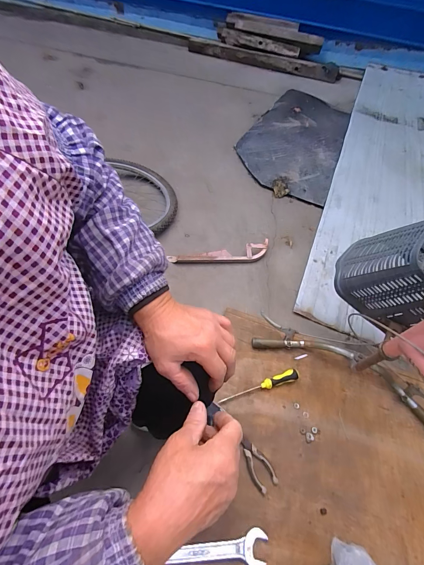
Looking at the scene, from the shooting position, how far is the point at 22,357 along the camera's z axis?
0.238m

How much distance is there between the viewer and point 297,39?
2065 mm

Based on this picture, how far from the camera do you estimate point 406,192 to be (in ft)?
4.514

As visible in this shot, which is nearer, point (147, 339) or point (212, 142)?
point (147, 339)

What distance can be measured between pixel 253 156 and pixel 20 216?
1462mm

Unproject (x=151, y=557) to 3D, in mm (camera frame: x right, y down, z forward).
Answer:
(-47, 221, 262)

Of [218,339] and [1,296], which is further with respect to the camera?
[218,339]

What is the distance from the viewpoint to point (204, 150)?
1.581 metres

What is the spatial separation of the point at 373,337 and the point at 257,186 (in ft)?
2.658

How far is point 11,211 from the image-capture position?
179 millimetres

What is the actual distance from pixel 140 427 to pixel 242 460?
26.7 centimetres

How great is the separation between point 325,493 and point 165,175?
1.330 metres

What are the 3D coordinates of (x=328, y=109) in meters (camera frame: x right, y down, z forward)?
(0.798, -1.179, 1.849)

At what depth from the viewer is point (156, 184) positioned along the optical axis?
4.172 feet

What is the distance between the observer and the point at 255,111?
1742 mm

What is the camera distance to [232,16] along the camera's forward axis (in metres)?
2.046

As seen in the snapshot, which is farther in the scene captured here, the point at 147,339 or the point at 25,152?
the point at 147,339

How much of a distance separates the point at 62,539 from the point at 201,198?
1178mm

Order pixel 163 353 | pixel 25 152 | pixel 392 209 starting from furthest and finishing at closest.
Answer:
1. pixel 392 209
2. pixel 163 353
3. pixel 25 152

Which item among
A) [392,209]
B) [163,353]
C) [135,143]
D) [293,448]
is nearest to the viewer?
[163,353]

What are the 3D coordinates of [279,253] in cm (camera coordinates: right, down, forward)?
(27.3, -12.2, 115.2)

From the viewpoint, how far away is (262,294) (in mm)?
1048

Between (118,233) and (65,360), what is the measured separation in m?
0.155
